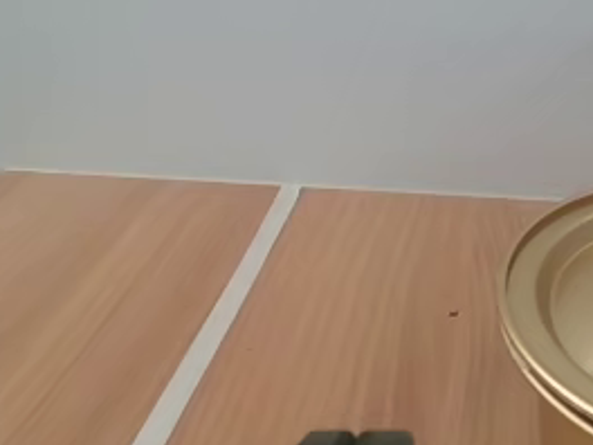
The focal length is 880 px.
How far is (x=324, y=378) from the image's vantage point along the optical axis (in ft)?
1.182

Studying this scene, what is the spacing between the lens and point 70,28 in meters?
0.509

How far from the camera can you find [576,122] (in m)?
0.455

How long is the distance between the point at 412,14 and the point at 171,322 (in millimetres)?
196

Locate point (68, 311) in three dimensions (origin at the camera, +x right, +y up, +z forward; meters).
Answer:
(-0.102, -0.041, 0.420)

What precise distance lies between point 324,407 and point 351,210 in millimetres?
164

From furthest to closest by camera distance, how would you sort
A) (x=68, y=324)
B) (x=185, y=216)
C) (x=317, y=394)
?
(x=185, y=216)
(x=68, y=324)
(x=317, y=394)

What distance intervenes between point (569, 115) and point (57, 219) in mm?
282

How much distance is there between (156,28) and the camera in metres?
0.496

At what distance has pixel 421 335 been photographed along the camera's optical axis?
0.380m

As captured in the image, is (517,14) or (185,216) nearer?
(517,14)

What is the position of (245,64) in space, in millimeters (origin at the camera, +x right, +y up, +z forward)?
(-26, 86, 491)

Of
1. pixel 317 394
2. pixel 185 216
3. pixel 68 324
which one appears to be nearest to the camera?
pixel 317 394

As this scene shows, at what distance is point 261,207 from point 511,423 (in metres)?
0.216

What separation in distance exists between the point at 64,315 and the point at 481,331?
18.8 centimetres

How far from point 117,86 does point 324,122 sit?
119 mm

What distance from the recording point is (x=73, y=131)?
1.785 ft

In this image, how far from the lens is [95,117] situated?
53.6 cm

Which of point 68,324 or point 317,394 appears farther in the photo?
point 68,324

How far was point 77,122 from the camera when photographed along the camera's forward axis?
539 millimetres

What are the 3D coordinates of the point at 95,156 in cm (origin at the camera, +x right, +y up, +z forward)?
(-11.6, 3.9, 54.9)

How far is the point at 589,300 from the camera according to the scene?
27.4cm

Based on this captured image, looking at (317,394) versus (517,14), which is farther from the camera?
(517,14)
